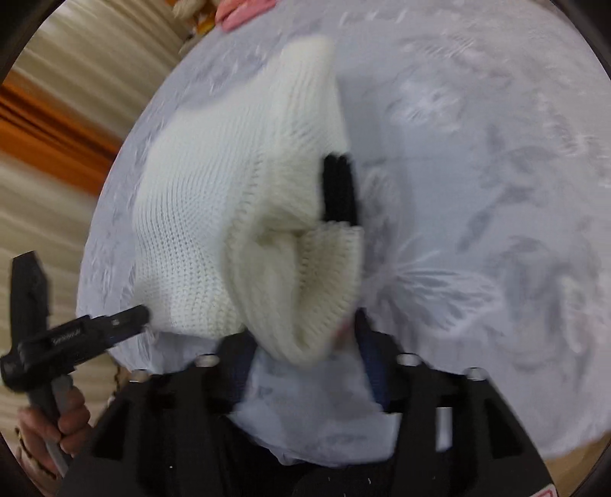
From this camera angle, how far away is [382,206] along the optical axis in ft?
0.500

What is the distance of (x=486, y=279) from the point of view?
0.112 meters

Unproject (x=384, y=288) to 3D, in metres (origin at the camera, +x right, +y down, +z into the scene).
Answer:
(0.047, 0.020, 0.139)

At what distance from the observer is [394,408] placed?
0.213 ft

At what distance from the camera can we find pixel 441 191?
0.137m

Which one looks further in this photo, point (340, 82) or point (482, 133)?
point (340, 82)

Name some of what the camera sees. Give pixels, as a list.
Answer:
- black band (338, 187)

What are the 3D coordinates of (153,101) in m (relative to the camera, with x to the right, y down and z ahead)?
(-0.548, -0.554, 0.569)

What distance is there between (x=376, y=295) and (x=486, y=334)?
76 mm

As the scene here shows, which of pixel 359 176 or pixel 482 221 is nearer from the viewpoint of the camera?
pixel 482 221

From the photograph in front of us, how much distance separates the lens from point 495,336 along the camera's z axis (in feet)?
0.331

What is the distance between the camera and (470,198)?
0.418 feet

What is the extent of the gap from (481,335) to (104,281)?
0.535 meters

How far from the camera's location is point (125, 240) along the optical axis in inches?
12.16

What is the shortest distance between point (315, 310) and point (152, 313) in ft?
0.531

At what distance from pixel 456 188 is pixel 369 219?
0.067 m

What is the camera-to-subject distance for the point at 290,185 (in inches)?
3.70

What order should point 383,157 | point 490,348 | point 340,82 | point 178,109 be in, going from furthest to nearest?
point 178,109 → point 340,82 → point 383,157 → point 490,348
